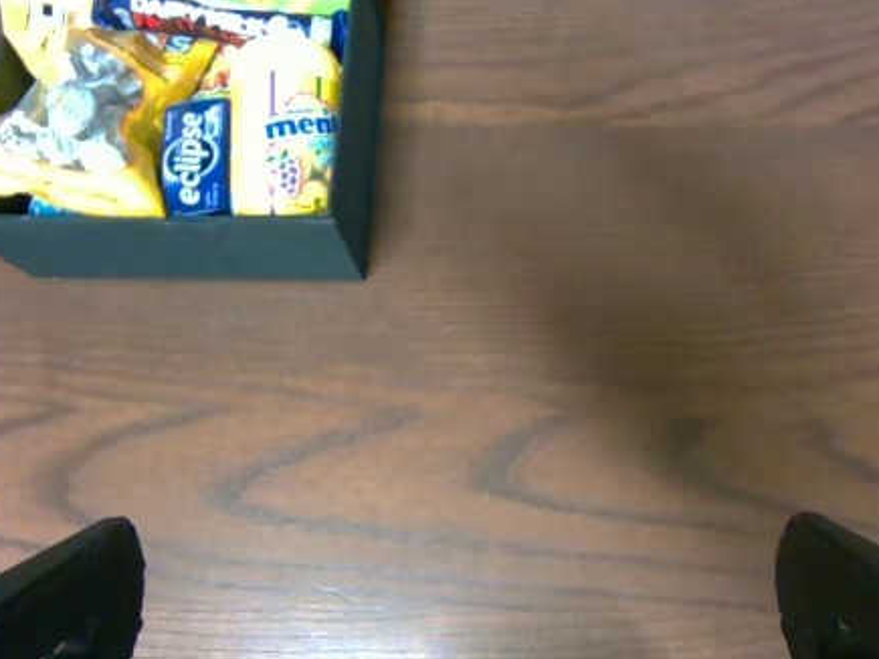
Relative move from jaws to the blue pack @ 194,160? In meters, please. Use a full sentence.
From the current fingertip position, the blue pack @ 194,160 is reached by moving 0.136 meters left, 0.008 meters up and 0.276 meters forward.
How much distance separates the camera from the box @ 211,247? In meters, please. Use a full sentence.
Relative to the camera, the box @ 211,247 sits at a depth of 0.341 meters.
How far is the box @ 211,247 displaced sideways from the gripper fingers? In meters, please. Use a full sentence.
Measured left/right from the fingertips, the box @ 211,247 sits 0.127 meters left.
